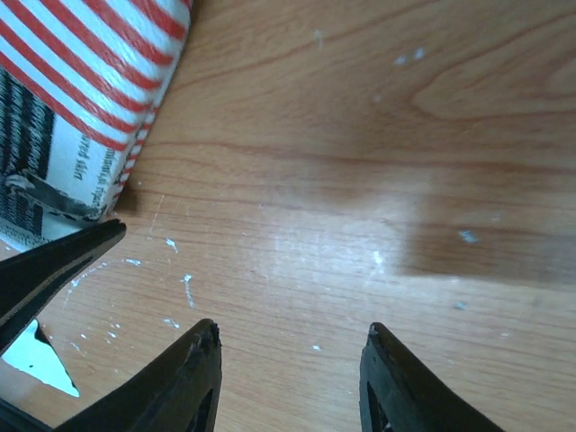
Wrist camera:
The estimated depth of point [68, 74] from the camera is 9.3 centimetres.
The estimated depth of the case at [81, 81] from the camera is 9.4 centimetres.
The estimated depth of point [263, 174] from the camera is 11.5 centimetres.
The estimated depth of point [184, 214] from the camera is 14.1 centimetres.
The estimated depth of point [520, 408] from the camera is 10.8 centimetres.
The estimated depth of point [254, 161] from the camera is 11.4 centimetres.
